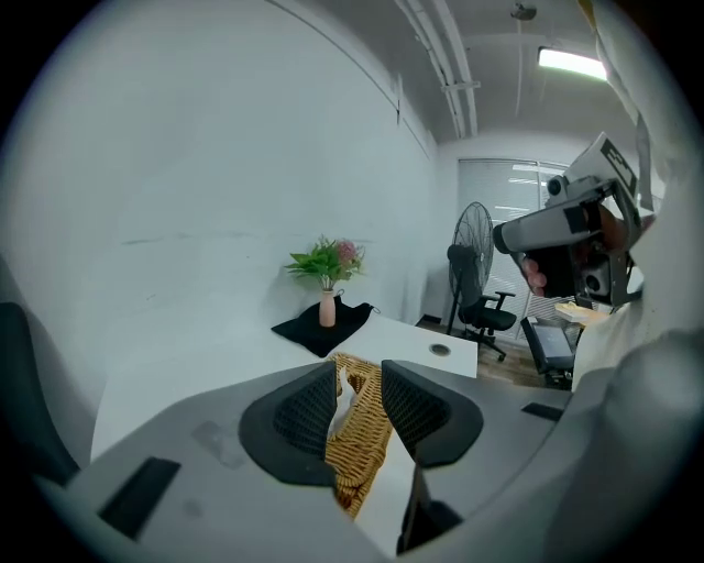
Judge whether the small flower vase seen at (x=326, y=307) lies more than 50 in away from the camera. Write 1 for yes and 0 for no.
0
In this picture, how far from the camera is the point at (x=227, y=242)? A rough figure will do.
38 cm
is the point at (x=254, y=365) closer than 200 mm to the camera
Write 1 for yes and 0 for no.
0
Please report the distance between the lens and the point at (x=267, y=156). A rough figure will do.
40 cm
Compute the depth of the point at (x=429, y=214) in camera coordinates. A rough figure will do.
180 cm
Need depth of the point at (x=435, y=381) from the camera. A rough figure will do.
6 cm
